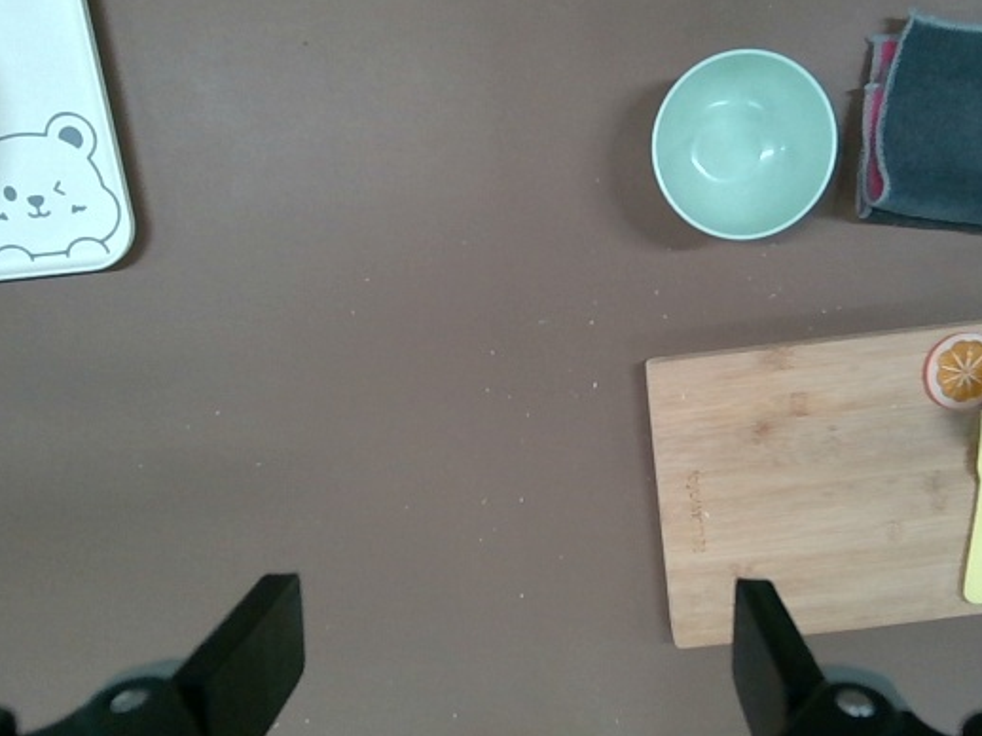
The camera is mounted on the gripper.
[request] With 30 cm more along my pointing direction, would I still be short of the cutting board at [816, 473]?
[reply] yep
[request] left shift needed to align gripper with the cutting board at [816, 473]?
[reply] nope
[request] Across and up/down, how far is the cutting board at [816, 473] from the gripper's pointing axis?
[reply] 19.9 cm right, then 9.5 cm down
